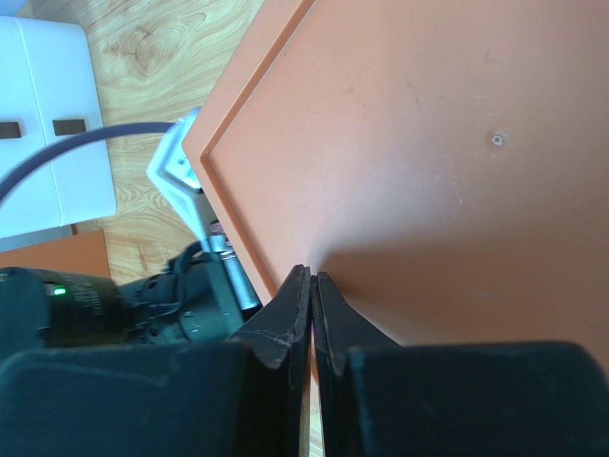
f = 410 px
Query: Which has the larger depth value, the surface at (536,422) or the surface at (153,310)?
Result: The surface at (153,310).
Query: Range to the surface at (412,101)?
Result: Around 11.1 cm.
Query: Range to the surface at (516,305)?
Result: Around 10.4 cm.
Query: Camera-to-surface at (481,409) range?
Result: Around 3.0 cm.
